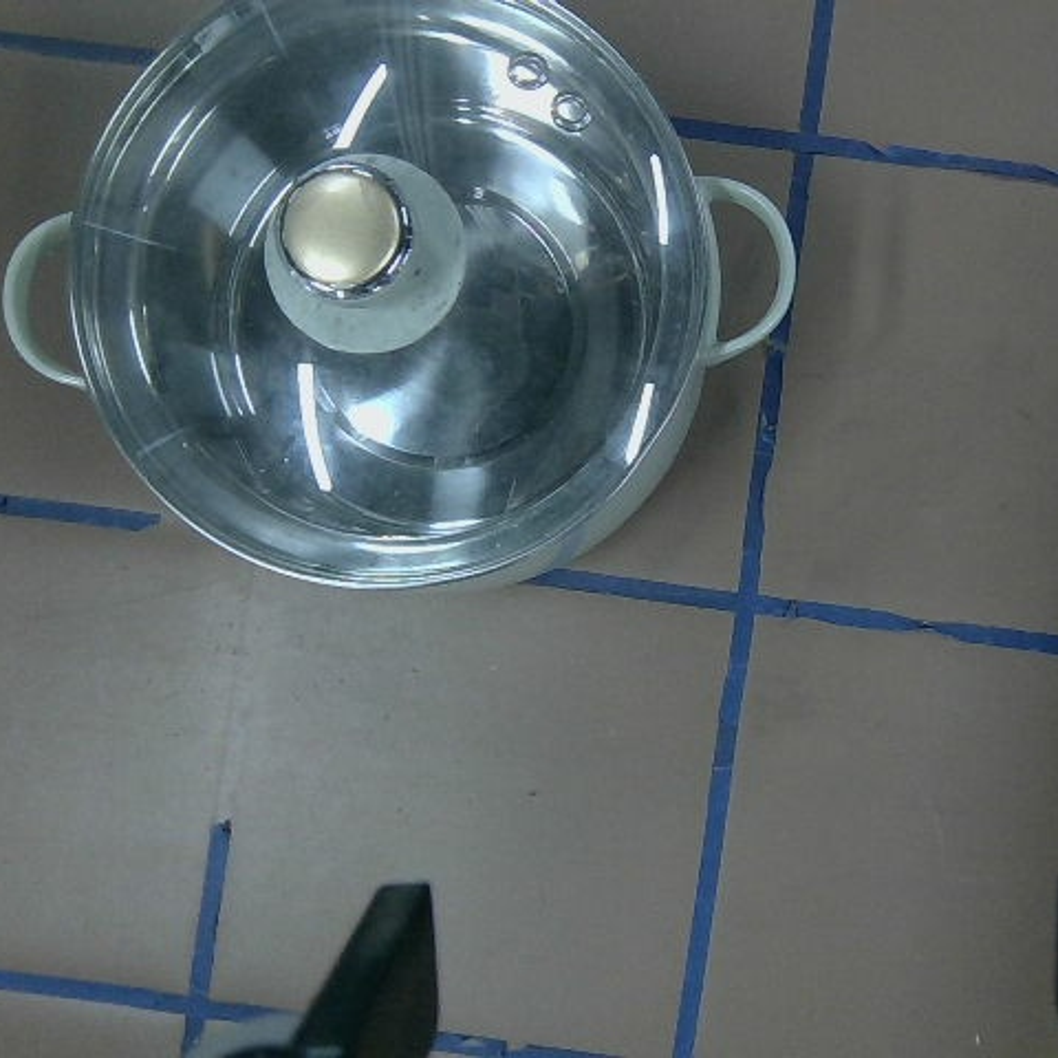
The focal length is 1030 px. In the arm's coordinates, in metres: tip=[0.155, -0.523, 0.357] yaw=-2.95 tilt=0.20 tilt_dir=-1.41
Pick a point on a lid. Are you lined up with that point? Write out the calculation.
Lid: pixel (505, 331)
Going straight down, the gripper lands at: (688, 708)
Offset right in the image ≈ -0.082 m
Offset up in the image ≈ 0.181 m
Image right, in the arm's axes = (cos(yaw), sin(yaw)) = (cos(-2.95), sin(-2.95)) = (-0.982, -0.190)
Image up, in the arm's axes = (-sin(yaw), cos(yaw)) = (0.190, -0.982)
Move = offset right × image right + offset up × image up = -0.082 × (-0.982, -0.190) + 0.181 × (0.190, -0.982) = (0.115, -0.162) m
Target = tip + move = (0.155, -0.523) + (0.115, -0.162) = (0.270, -0.685) m
Length of the move = √(0.115² + (-0.162)²) = 0.199 m
Lined up (within 0.02 m)? 0.199 ≥ 0.02, so no
